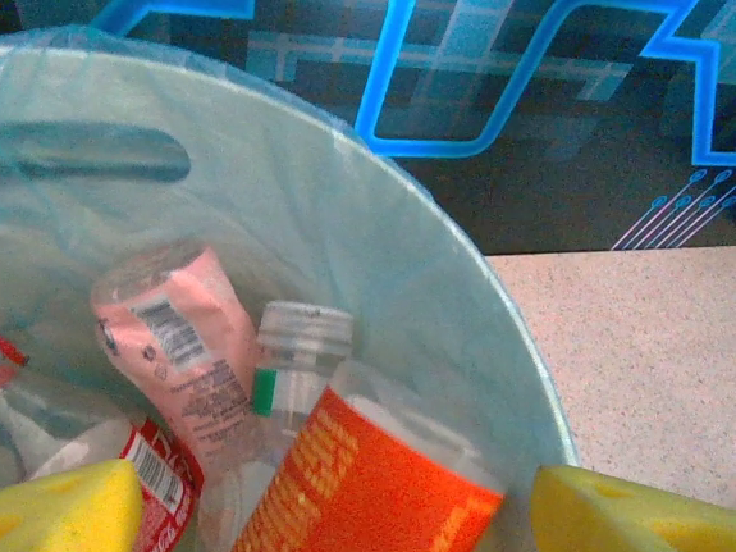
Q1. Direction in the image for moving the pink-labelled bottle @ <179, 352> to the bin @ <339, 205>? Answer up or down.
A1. Up

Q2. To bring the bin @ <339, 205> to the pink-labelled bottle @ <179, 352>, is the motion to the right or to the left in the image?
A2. Left

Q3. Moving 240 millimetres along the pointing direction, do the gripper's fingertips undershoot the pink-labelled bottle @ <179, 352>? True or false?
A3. False

